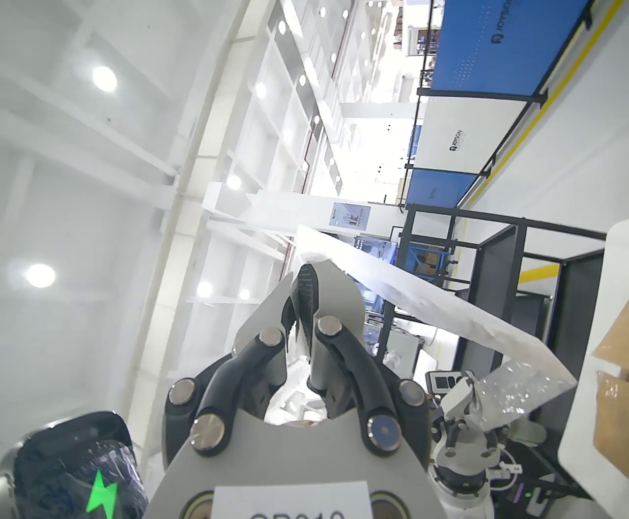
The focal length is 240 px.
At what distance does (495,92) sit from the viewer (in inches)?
79.56

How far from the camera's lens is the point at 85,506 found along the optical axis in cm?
24.5

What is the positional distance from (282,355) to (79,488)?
0.40 meters

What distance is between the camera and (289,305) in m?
0.10

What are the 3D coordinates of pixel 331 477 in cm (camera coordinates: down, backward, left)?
(4.8, -5.2, -0.5)

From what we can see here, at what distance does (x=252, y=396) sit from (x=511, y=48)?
2873 millimetres

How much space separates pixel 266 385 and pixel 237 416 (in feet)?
0.06

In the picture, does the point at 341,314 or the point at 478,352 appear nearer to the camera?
the point at 341,314

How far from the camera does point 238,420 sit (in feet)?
0.20

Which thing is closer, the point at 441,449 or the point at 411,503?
the point at 411,503

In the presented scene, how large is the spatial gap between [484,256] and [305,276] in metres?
1.19

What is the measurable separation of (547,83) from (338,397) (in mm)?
3187

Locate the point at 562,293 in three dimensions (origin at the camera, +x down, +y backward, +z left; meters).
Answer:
(0.129, -0.942, -1.096)

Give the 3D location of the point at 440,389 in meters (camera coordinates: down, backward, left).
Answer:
(0.185, -0.337, -0.192)

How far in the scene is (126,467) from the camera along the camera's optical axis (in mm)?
314

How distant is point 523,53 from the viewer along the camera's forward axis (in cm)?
163.6

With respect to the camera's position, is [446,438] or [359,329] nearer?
[359,329]

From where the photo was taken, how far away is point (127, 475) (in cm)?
30.7

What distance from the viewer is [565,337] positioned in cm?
87.0

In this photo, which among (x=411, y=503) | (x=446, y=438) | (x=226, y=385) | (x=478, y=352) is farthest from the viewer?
(x=478, y=352)

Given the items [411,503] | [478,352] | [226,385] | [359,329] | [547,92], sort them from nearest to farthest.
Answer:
[411,503] → [226,385] → [359,329] → [478,352] → [547,92]

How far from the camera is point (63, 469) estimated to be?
0.840ft

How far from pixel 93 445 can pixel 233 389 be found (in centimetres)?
42.1
